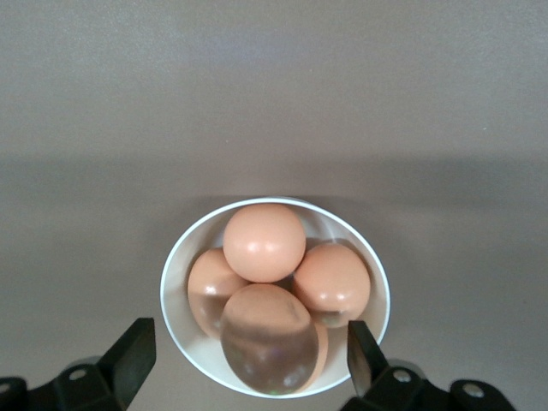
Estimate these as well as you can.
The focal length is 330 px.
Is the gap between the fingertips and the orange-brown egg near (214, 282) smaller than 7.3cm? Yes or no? Yes.
